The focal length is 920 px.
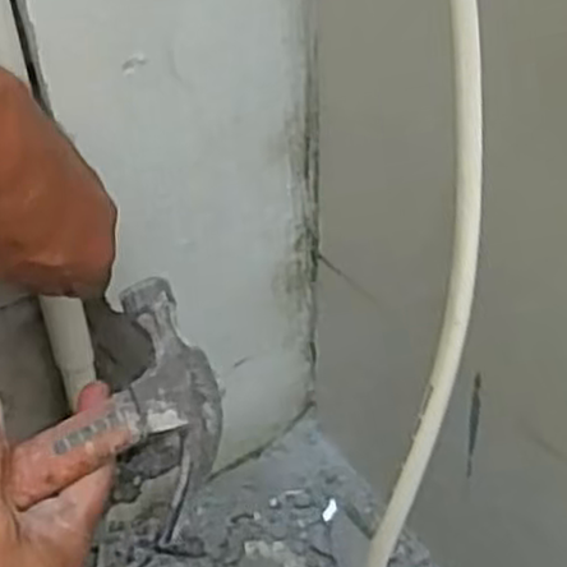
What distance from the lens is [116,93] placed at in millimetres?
495

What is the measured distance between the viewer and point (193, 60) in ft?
1.682

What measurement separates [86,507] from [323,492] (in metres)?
0.325

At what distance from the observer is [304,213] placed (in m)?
0.638

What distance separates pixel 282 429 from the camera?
0.743 meters

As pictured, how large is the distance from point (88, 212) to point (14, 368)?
21.8 centimetres

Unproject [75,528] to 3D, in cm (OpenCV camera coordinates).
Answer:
(-9.3, 10.7, 41.2)

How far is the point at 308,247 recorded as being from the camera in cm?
65.4

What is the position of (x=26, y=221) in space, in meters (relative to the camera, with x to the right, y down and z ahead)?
(-0.118, -0.028, 0.409)

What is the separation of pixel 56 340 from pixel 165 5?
232mm

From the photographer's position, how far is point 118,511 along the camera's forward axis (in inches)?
27.03

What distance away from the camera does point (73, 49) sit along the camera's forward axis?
1.530 ft

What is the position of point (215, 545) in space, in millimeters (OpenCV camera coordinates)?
(-52, 187, 687)

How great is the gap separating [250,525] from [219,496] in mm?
35

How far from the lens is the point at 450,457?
731 millimetres

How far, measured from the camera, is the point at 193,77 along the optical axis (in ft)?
1.702
